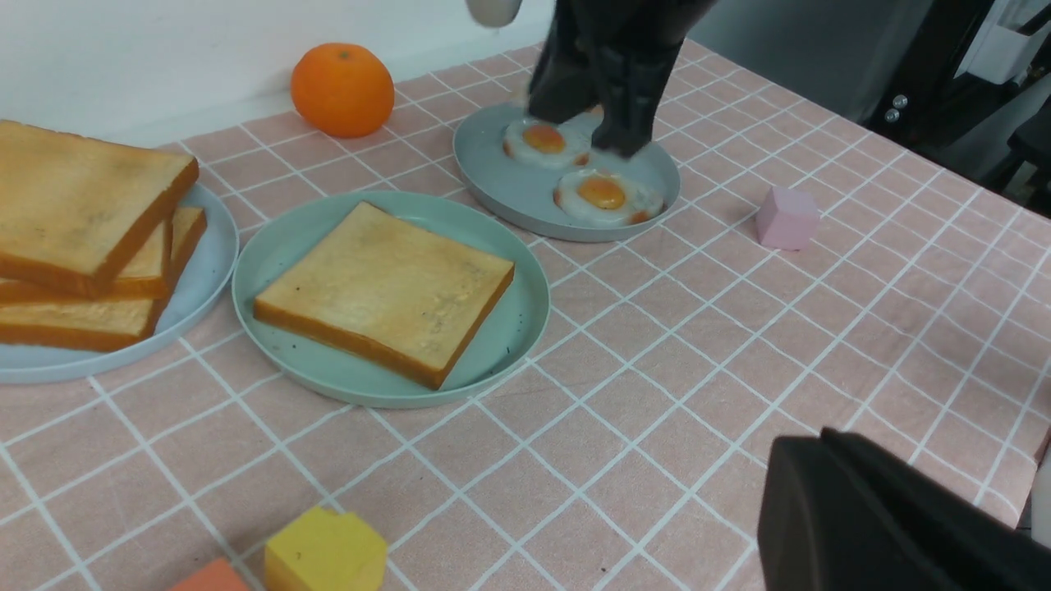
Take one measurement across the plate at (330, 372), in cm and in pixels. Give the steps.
True size ≈ 18.6 cm
Edges: (234, 299), (549, 299)
Size in pixels = 549 - 234 = 315 px
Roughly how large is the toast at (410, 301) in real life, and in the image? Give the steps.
True size ≈ 11.5 cm
Edges: (303, 257), (477, 329)
Size in pixels = √((477 - 303)² + (329 - 257)²) = 188 px
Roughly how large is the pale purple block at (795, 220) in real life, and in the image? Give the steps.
True size ≈ 4.7 cm
Edges: (756, 214), (817, 224)
Size in pixels = √((817 - 756)² + (224 - 214)²) = 62 px
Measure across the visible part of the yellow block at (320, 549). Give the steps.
True size ≈ 4.8 cm
Edges: (265, 549), (387, 549)
Size in pixels = 387 - 265 = 122 px
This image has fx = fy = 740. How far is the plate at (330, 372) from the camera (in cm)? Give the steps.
Depth = focal length × true size / size in pixels = 740 × 18.6 / 315 = 43.7 cm
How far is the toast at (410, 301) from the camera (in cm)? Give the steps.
Depth = focal length × true size / size in pixels = 740 × 11.5 / 188 = 45.3 cm
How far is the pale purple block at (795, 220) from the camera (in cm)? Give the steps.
Depth = focal length × true size / size in pixels = 740 × 4.7 / 62 = 56.1 cm
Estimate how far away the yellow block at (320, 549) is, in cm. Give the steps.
Depth = focal length × true size / size in pixels = 740 × 4.8 / 122 = 29.1 cm
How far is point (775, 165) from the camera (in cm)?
71.1
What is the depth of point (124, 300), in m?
0.391
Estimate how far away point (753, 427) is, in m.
0.445
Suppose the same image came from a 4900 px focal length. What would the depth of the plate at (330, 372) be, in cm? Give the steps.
Depth = focal length × true size / size in pixels = 4900 × 18.6 / 315 = 289.3 cm
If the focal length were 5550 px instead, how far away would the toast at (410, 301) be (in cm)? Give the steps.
Depth = focal length × true size / size in pixels = 5550 × 11.5 / 188 = 339.5 cm
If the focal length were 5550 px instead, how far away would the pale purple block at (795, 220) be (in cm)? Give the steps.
Depth = focal length × true size / size in pixels = 5550 × 4.7 / 62 = 420.7 cm
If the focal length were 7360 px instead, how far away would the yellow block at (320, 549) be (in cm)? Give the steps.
Depth = focal length × true size / size in pixels = 7360 × 4.8 / 122 = 289.6 cm
